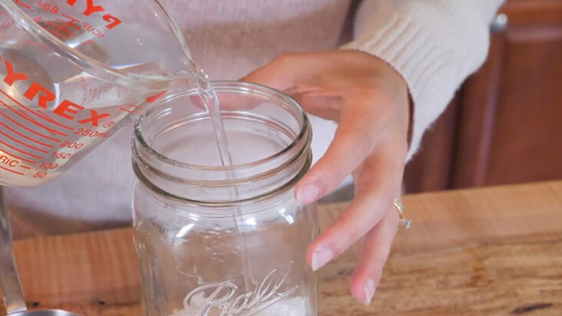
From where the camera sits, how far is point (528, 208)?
757 mm

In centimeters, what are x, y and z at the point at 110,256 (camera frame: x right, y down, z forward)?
(-15, 9, 69)

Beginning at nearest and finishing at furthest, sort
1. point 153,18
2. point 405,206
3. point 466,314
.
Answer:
point 153,18
point 466,314
point 405,206

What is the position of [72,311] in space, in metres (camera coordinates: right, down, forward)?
(-0.17, 0.13, 0.63)

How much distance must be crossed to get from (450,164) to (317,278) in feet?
3.59

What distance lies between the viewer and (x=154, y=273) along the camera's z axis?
53 centimetres

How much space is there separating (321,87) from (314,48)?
9.8 inches

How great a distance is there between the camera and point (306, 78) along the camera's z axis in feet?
2.08

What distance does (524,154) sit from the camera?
62.9 inches

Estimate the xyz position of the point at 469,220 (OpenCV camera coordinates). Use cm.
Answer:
(18, 6, 74)

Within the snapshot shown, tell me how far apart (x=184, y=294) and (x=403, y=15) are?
13.7 inches

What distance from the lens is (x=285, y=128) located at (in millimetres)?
531

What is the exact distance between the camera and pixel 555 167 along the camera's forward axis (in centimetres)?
164

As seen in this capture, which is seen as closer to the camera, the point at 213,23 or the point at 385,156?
the point at 385,156

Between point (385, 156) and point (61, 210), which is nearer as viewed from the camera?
point (385, 156)

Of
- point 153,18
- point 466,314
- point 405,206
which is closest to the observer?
point 153,18

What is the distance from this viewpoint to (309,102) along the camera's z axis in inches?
25.0

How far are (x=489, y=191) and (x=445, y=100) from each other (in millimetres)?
114

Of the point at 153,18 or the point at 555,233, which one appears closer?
the point at 153,18

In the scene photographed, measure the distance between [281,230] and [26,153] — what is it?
6.9 inches

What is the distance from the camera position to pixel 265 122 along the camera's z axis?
0.55 m

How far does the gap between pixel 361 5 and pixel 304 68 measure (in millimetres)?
235

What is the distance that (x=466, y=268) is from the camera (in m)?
0.68
